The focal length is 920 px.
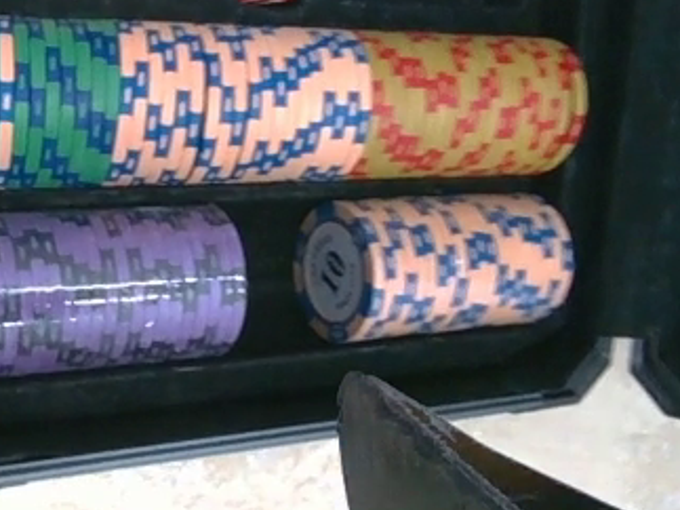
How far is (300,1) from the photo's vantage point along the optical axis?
9.73 inches

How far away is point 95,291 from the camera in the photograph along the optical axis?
0.204 meters

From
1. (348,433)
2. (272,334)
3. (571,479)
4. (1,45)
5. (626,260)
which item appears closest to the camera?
(348,433)

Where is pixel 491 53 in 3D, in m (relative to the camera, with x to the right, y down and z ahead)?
(0.038, -0.054, 0.261)

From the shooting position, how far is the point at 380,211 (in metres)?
0.256

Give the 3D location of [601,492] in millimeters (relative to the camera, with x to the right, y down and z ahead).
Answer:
(99, 93, 384)

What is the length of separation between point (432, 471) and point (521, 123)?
0.560 ft

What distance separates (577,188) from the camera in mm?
287

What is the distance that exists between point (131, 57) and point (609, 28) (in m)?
0.144

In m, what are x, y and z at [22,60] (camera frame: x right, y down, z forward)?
(-0.068, -0.042, 0.187)

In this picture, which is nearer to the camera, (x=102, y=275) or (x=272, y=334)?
(x=102, y=275)

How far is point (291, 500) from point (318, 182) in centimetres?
11.3

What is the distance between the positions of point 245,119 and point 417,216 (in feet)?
0.211

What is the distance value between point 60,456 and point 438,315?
0.369 feet

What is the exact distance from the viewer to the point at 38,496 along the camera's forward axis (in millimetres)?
253

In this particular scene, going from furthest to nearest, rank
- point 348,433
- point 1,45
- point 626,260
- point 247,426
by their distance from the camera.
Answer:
1. point 626,260
2. point 247,426
3. point 1,45
4. point 348,433

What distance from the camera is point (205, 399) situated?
23.7 cm

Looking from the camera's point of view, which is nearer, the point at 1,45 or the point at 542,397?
the point at 1,45

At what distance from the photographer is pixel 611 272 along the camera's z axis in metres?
0.287

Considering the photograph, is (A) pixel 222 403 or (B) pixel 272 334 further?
(B) pixel 272 334

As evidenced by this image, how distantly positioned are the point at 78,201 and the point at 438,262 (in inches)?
3.86

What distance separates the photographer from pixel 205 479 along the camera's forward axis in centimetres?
28.3

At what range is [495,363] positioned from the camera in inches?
11.35
